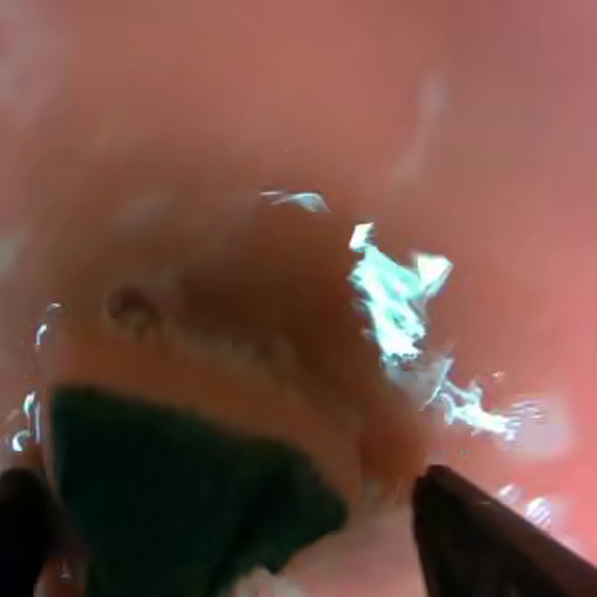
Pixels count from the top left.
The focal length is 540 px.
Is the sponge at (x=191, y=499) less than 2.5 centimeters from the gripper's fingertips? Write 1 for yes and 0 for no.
1

